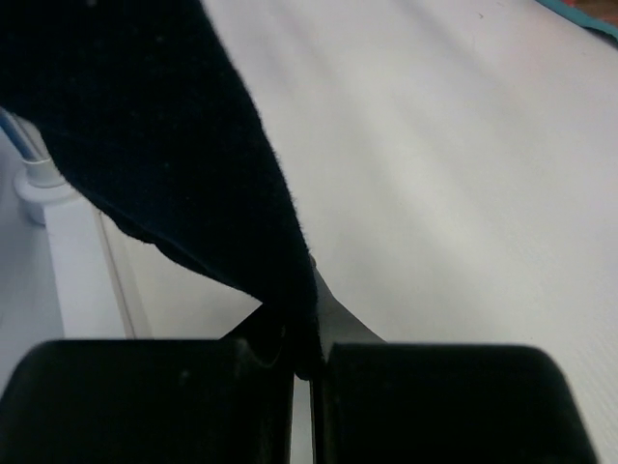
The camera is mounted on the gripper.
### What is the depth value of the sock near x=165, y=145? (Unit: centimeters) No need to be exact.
6 cm

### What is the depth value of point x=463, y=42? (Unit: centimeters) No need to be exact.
40 cm

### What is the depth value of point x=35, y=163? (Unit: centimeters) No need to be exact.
24 cm

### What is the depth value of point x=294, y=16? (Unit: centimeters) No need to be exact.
44 cm

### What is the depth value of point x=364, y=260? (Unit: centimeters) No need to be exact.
25 cm

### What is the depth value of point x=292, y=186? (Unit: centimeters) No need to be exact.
29 cm

